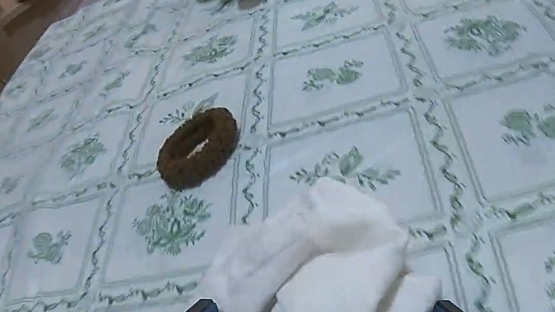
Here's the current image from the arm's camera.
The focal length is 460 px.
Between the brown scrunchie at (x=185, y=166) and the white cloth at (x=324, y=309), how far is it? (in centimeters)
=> ~14.6 cm
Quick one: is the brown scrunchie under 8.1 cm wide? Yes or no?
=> yes
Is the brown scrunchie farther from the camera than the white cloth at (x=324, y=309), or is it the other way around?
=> the brown scrunchie
